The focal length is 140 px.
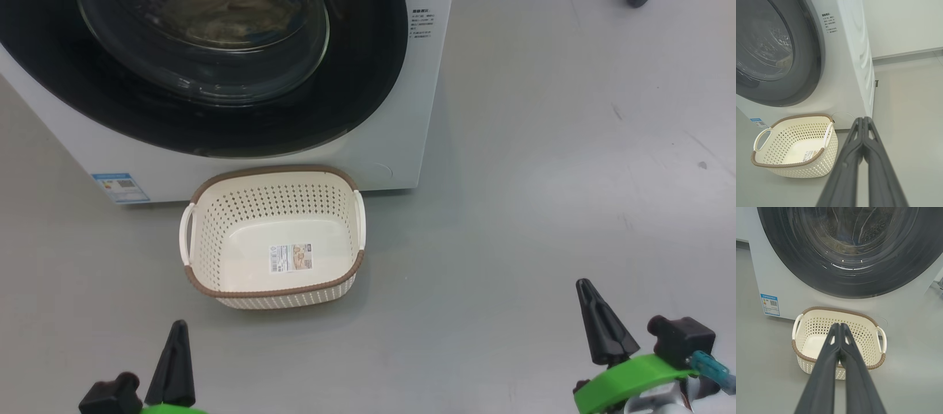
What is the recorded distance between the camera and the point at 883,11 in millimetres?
834

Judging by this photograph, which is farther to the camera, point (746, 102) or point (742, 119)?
point (742, 119)

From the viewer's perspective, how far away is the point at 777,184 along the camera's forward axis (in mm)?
584

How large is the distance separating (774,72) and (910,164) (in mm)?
581

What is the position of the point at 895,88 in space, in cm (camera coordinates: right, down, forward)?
(32.8, -8.8, 80.7)

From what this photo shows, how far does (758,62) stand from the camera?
57.7cm

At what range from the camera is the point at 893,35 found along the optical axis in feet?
2.977

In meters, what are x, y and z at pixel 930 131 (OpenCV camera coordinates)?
(0.367, 0.114, 0.527)

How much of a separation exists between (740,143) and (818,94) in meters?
0.625

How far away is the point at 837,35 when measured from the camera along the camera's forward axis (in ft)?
1.250

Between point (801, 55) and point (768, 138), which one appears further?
point (768, 138)

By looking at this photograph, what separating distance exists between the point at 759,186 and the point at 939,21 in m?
1.276

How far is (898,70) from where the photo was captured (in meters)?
0.948

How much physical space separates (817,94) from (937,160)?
48.4 cm

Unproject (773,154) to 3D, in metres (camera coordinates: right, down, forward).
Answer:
(-0.260, 0.202, 0.618)

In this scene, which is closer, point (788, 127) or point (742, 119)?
point (788, 127)

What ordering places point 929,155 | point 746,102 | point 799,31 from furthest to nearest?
point 746,102, point 929,155, point 799,31

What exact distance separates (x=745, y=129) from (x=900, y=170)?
92.5 cm

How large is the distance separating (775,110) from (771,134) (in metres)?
0.101

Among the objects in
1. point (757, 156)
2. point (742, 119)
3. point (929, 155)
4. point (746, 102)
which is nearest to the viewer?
point (929, 155)

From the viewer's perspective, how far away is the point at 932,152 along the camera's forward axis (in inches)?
18.16

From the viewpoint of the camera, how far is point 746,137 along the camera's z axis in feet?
2.933

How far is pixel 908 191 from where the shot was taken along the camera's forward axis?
15.78 inches
